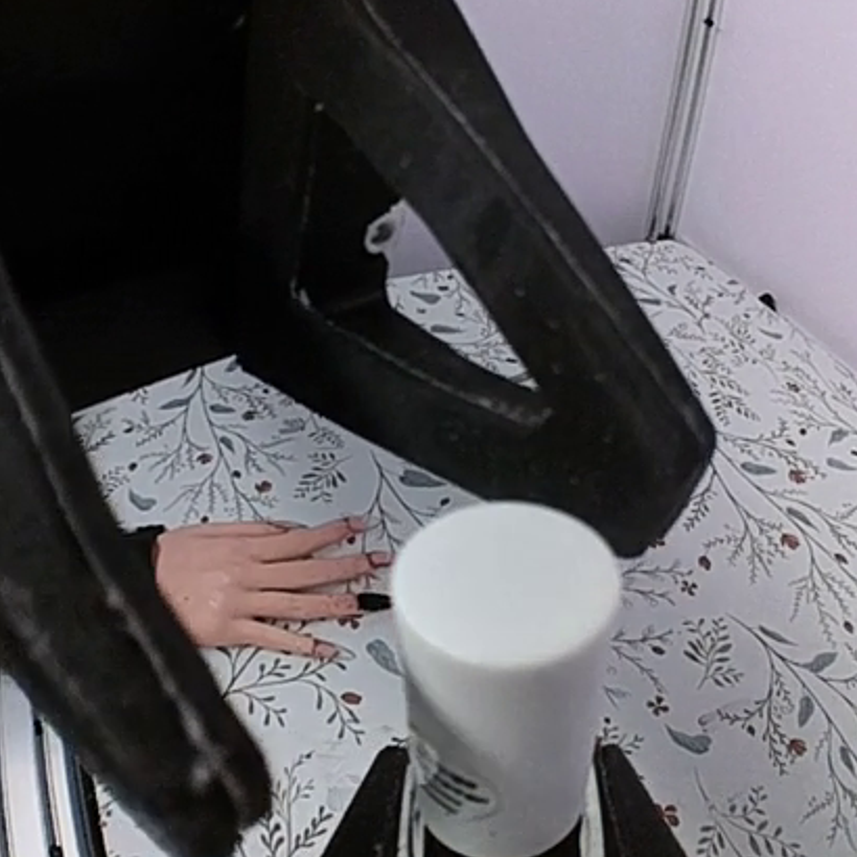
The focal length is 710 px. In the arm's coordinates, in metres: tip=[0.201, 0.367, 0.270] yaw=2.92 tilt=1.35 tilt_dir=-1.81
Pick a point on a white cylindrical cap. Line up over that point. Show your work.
White cylindrical cap: pixel (504, 588)
Spot straight below the gripper: below the image
Error right in the image ≈ -0.004 m
Error up in the image ≈ -0.014 m, after correcting for the viewing angle (in raw pixels, the point is above the landing spot)
Image right, in the arm's axes = (cos(yaw), sin(yaw)) = (cos(2.92), sin(2.92)) = (-0.976, 0.220)
Image up, in the arm's axes = (-sin(yaw), cos(yaw)) = (-0.220, -0.976)
Move = error right · image right + error up · image up = -0.004 · (-0.976, 0.220) + (-0.014) · (-0.220, -0.976) = (0.007, 0.013) m
Target = tip + move = (0.201, 0.367) + (0.007, 0.013) = (0.208, 0.380) m
Distance to move = √(0.007² + 0.013²) = 0.015 m
Lined up to begin with (within 0.02 m)? 0.015 < 0.02, so yes
